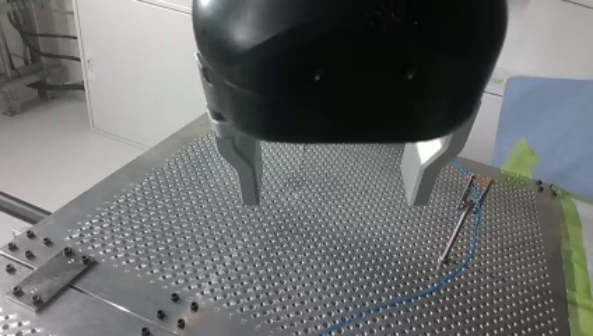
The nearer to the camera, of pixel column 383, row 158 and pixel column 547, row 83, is pixel column 383, row 158.
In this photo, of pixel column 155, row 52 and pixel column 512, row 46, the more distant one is pixel column 155, row 52.
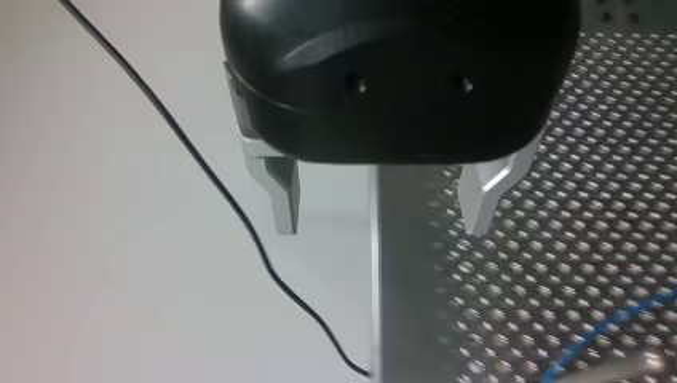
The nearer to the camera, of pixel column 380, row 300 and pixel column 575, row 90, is pixel column 380, row 300.
